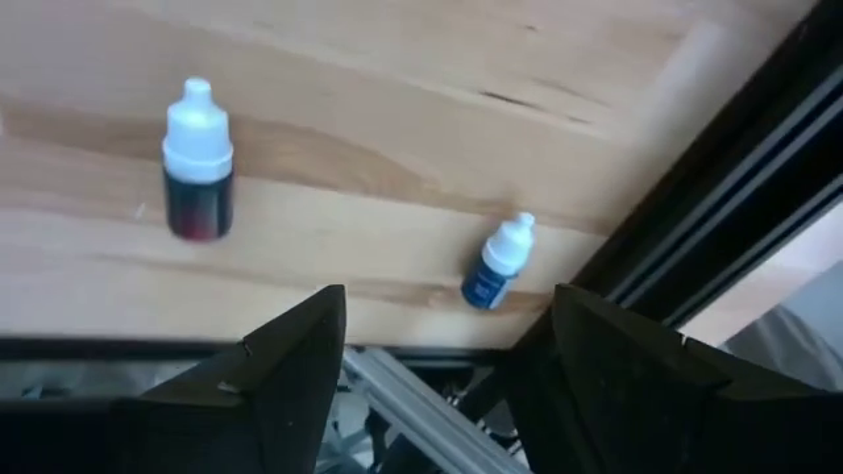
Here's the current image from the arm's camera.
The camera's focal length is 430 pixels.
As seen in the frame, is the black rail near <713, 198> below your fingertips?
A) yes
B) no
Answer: B)
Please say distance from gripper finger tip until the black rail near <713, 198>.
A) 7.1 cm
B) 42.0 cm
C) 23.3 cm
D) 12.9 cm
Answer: D)
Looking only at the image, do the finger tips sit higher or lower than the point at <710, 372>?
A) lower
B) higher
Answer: B)
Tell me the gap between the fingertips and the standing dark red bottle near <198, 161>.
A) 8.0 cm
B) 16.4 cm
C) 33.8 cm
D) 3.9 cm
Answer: A)
